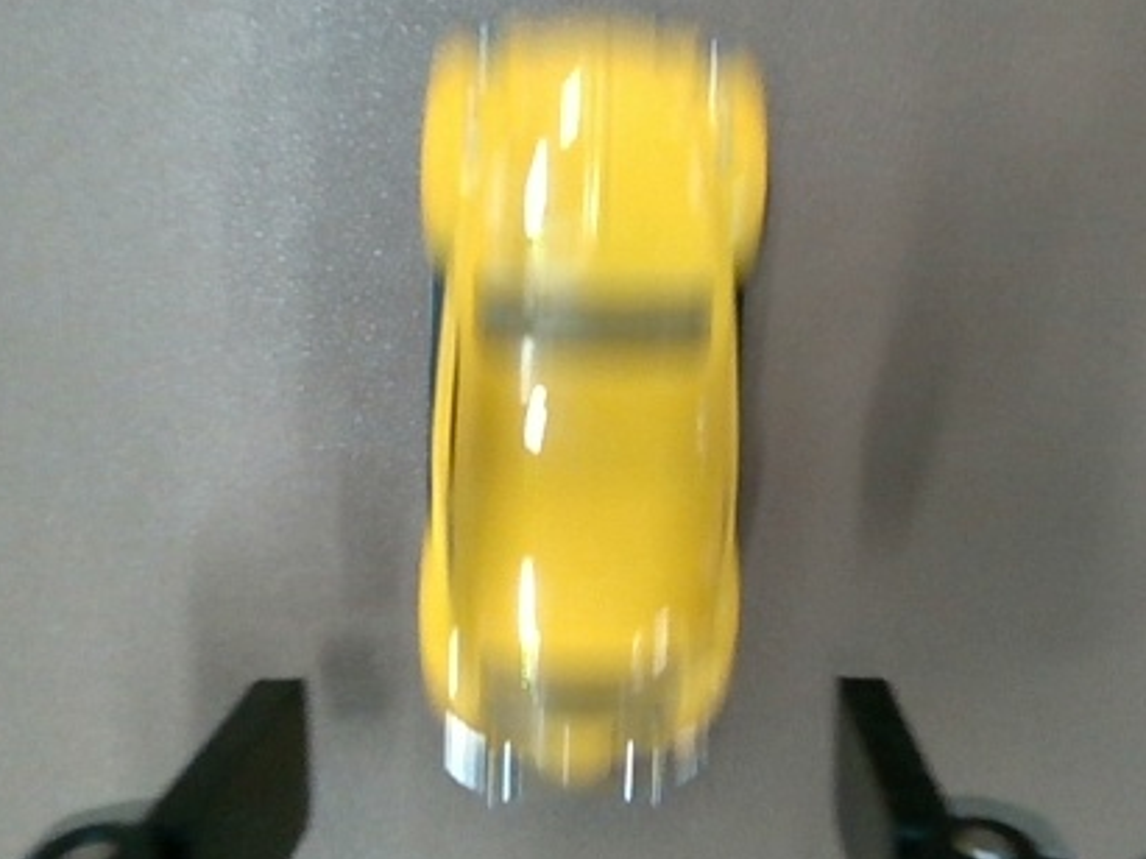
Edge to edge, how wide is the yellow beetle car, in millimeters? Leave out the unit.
38
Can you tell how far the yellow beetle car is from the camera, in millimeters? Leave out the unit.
127
